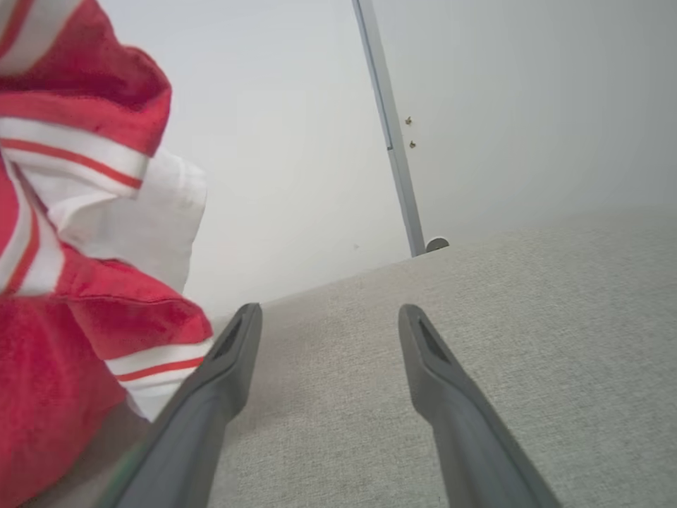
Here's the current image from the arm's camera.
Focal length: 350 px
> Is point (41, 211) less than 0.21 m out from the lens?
yes
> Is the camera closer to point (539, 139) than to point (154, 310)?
no
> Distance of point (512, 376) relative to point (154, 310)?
roughly 0.214 m
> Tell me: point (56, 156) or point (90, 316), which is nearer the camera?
point (56, 156)
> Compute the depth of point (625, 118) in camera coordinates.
roughly 0.611 m
